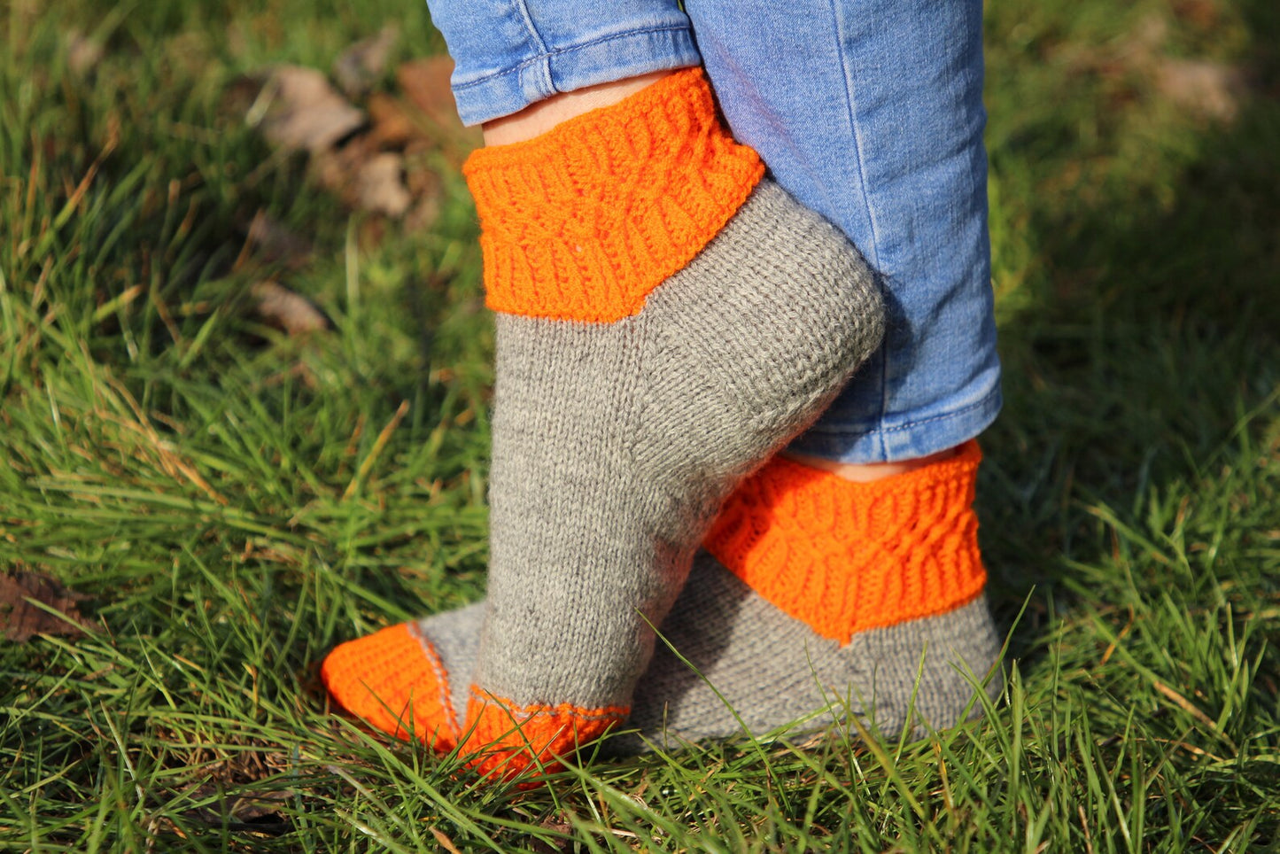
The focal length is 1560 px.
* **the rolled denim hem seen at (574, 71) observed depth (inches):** 19
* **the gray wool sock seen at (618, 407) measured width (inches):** 4
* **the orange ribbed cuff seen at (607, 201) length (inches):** 4
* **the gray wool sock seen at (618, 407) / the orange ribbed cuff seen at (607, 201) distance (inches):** 3
